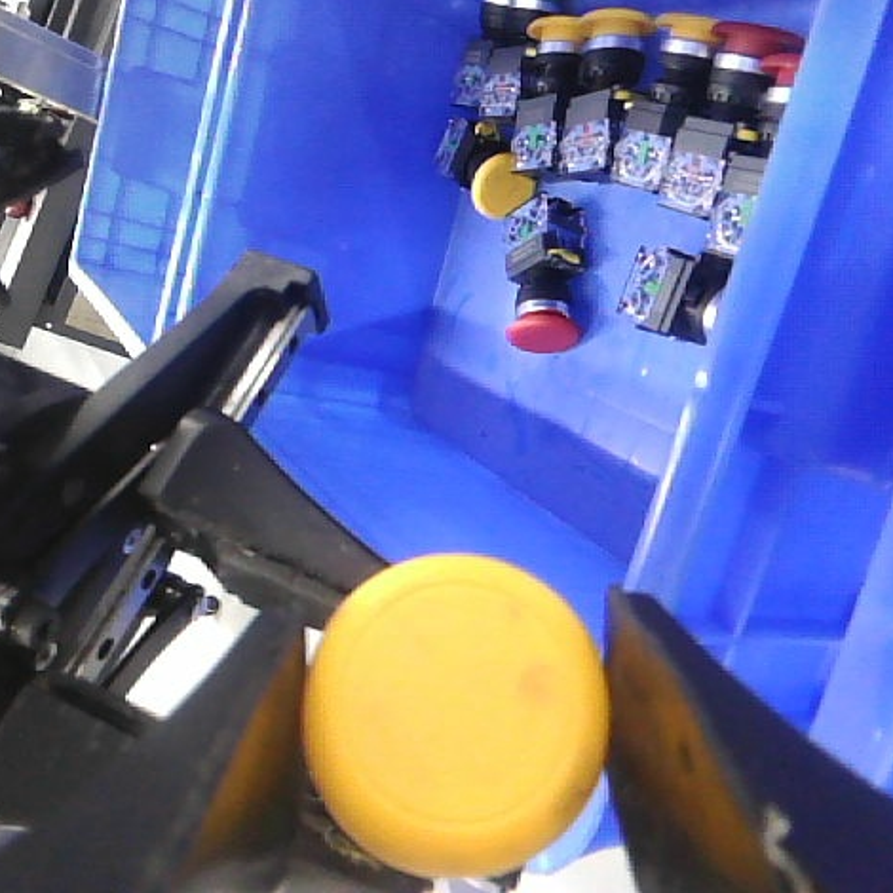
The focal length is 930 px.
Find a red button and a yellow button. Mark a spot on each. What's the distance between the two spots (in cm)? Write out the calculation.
Red button: at (544, 331), depth ≈ 46.7 cm
Yellow button: at (455, 721), depth ≈ 10.1 cm
Gap across the image ≈ 8.9 cm
Depth gap = 46.7 - 10.1 = 36.6 cm
Straight-line distance = sqrt(gap across the image^2 + depth gap^2) = sqrt(8.9^2 + 36.6^2) = 37.7 cm
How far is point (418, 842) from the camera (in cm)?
9.7
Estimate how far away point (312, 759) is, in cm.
10.1
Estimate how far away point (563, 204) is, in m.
0.48
